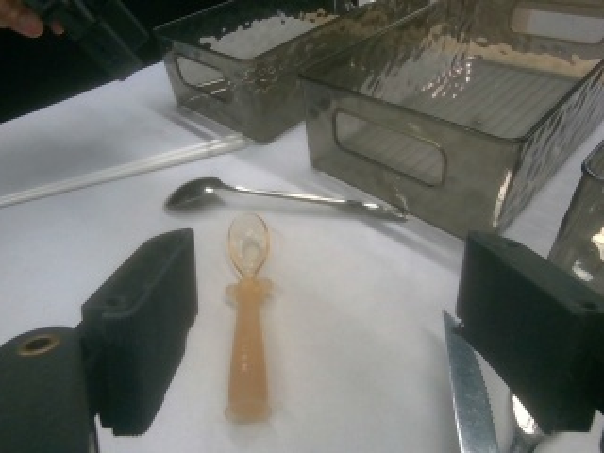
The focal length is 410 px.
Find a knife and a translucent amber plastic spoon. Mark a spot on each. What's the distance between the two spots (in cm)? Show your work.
Knife: at (469, 393), depth ≈ 17.3 cm
Translucent amber plastic spoon: at (248, 410), depth ≈ 18.4 cm
Difference across the image ≈ 9.6 cm
Depth difference = 18.4 - 17.3 = 1.1 cm
Distance = √(difference across the image² + depth difference²) = √(9.6² + 1.1²) = 9.7 cm
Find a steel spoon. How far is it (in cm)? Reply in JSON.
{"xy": [197, 189], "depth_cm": 32.0}
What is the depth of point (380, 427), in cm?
18.2
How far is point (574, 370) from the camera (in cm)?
7.1
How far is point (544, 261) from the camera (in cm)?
8.6
